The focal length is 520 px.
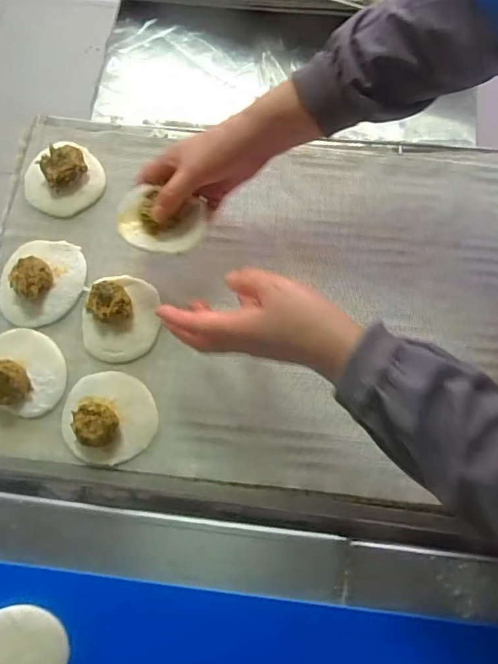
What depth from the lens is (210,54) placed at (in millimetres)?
689

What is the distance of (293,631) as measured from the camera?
30.51 inches

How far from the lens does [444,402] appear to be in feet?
1.161

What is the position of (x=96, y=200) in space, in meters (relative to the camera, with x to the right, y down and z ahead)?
(-0.175, -0.153, 0.594)

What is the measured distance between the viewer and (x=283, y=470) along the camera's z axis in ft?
1.774

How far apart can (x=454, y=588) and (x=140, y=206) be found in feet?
1.514

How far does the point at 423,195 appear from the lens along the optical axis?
584 mm

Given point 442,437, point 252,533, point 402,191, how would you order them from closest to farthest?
point 442,437 → point 252,533 → point 402,191

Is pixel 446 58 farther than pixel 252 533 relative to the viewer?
No

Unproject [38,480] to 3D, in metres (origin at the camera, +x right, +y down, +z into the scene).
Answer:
(-0.204, 0.140, 0.543)

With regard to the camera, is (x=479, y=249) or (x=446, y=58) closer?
(x=446, y=58)

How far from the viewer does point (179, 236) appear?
0.505m

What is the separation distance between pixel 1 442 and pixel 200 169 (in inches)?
13.22

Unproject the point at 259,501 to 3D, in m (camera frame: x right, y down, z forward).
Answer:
(0.012, 0.160, 0.536)

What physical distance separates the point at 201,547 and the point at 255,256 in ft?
0.950

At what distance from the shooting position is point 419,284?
56.7 cm

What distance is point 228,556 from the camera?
0.520 meters

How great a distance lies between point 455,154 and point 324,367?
0.376 metres

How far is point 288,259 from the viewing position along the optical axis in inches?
22.46

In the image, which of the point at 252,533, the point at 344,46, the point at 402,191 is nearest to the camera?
the point at 344,46

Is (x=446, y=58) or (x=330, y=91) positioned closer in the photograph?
(x=446, y=58)

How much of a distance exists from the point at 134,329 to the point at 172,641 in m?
0.427

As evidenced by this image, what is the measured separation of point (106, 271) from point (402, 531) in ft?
1.306
